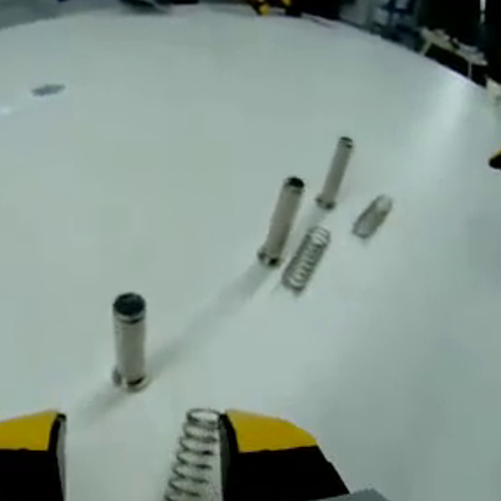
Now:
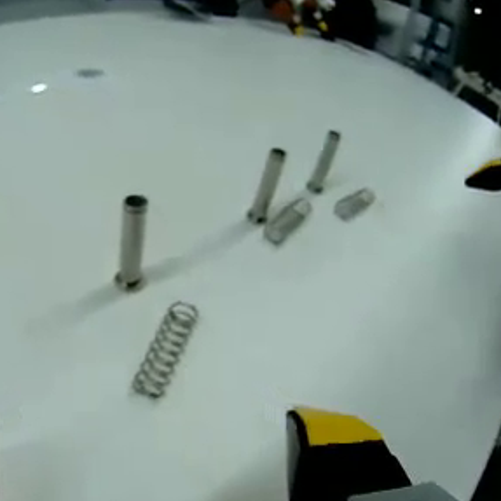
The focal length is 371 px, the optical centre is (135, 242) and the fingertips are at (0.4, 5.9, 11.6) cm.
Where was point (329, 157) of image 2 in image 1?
[341, 170]
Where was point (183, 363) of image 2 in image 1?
[213, 483]
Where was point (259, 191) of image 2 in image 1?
[271, 229]
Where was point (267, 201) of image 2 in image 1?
[283, 240]
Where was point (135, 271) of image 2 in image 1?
[137, 372]
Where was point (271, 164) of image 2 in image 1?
[285, 199]
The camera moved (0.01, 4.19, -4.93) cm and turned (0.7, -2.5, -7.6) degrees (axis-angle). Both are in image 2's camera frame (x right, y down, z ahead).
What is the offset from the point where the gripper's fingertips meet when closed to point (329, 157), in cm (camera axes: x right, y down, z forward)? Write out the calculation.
Same point in image 1: (341, 170)
Lens distortion: too large to triangulate
Depth by eye ≈ 27.8 cm
Right of the camera ≈ 16.4 cm
Down from the camera ≈ -7.2 cm
From the fingertips = (right, down, depth) - fingertips = (16.4, -7.2, 27.8) - (0.4, 5.9, 11.6) = (16.0, -13.1, 16.2) cm
Between the fingers? no
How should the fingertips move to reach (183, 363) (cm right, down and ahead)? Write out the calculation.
Same point in image 1: (213, 483)
Lens distortion: too large to triangulate
Depth by eye ≈ 17.7 cm
Right of the camera ≈ 2.4 cm
Down from the camera ≈ 6.0 cm
From the fingertips = (right, down, depth) - fingertips = (2.4, 6.0, 17.7) - (0.4, 5.9, 11.6) = (2.0, 0.1, 6.1) cm
Between the fingers? no
